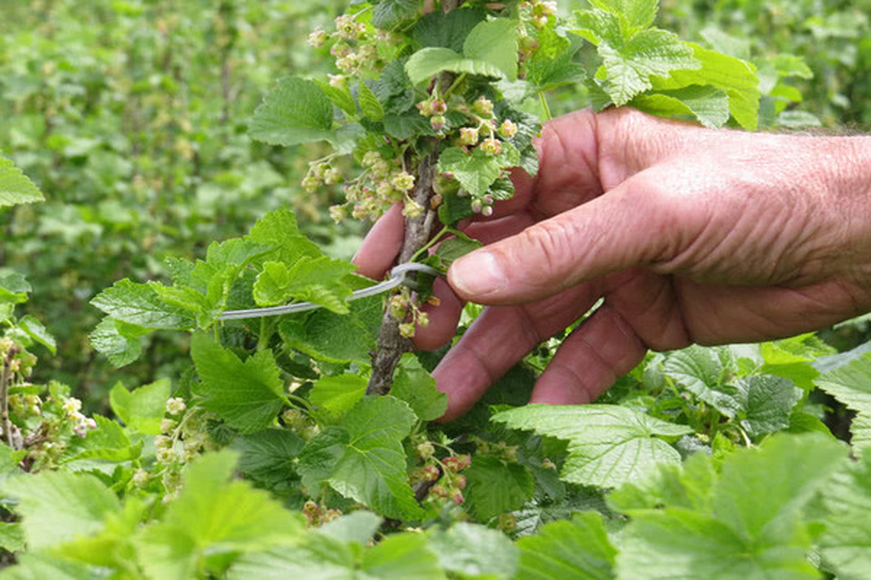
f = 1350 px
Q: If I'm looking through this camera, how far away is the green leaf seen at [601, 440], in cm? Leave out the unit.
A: 39.1
